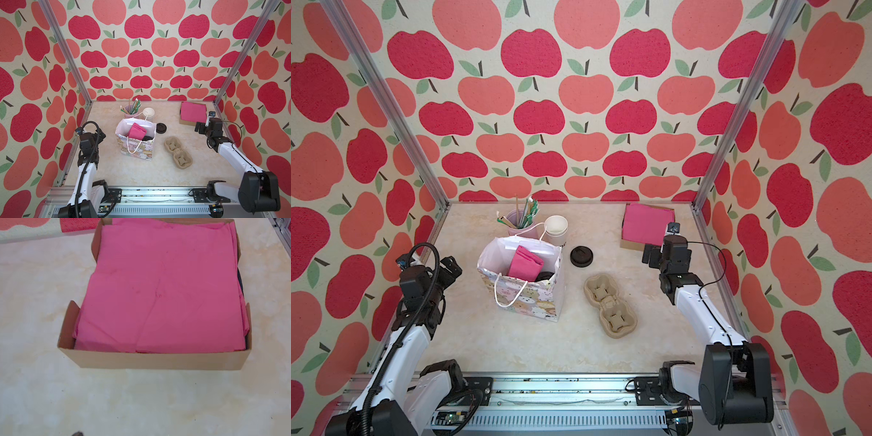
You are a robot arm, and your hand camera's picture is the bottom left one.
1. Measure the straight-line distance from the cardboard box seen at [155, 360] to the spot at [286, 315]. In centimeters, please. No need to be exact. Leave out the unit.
20
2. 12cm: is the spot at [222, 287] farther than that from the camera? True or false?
true
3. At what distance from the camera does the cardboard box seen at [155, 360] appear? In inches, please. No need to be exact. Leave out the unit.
10
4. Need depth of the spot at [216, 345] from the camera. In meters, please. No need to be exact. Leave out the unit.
0.22
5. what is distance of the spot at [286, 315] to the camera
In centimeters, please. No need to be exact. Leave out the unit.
27
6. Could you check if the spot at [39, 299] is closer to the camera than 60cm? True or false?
true
